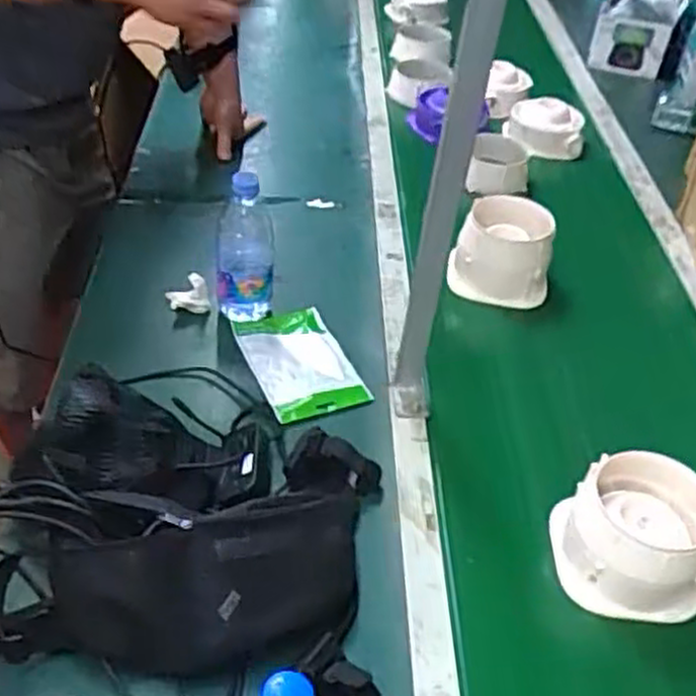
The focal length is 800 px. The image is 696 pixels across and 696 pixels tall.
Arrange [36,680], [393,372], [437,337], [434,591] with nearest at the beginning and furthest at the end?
[36,680] < [434,591] < [393,372] < [437,337]

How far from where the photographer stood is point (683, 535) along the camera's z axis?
2.460 ft

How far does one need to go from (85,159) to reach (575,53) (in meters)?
1.02

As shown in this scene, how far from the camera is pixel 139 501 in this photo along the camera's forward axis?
25.56 inches

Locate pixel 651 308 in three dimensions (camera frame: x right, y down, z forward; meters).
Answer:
(0.475, -0.062, 1.284)

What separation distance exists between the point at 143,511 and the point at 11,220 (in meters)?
0.66

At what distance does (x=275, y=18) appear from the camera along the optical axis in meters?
1.69

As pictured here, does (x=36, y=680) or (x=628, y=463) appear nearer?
(x=36, y=680)

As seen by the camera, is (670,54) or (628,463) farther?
(670,54)

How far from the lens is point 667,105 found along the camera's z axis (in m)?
1.49

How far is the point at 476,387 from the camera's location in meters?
1.04

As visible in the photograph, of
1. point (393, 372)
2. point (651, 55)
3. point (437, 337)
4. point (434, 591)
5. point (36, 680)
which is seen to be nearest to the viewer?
point (36, 680)

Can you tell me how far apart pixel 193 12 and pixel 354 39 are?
2.761 feet

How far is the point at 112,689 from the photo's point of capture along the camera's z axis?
24.95 inches

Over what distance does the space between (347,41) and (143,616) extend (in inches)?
47.58

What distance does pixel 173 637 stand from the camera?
0.64 m

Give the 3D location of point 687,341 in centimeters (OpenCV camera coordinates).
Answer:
(50.6, -0.9, 122.8)

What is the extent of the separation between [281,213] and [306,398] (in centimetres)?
37.3

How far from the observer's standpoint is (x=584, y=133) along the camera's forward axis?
139.5 centimetres

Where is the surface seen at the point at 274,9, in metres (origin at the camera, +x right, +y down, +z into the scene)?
(-0.160, -0.731, 1.732)

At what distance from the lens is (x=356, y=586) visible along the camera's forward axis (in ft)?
2.42

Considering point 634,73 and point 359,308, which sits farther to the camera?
point 634,73
